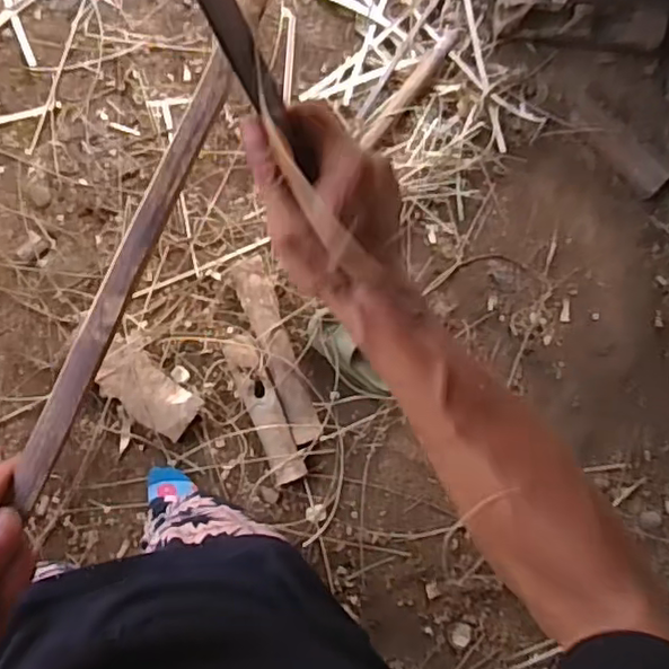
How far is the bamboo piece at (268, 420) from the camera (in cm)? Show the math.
Edge pixels: (233, 339), (295, 482)
Real span ~ 32.4 cm
Span in pixels = sqrt((295 - 233)**2 + (482 - 339)**2) = 156 px
Focal length ~ 690 px
Depth = focal length * real span / span in pixels = 690 * 32.4 / 156 = 143.3 cm
